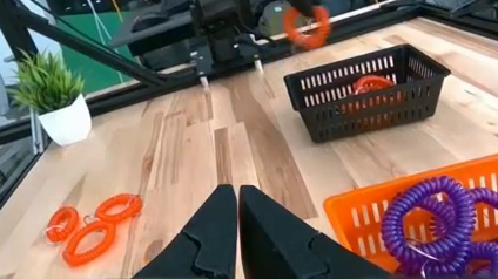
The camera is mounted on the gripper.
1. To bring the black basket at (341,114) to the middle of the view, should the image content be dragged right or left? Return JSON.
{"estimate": "left"}
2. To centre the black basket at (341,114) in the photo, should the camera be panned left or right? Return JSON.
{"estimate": "right"}
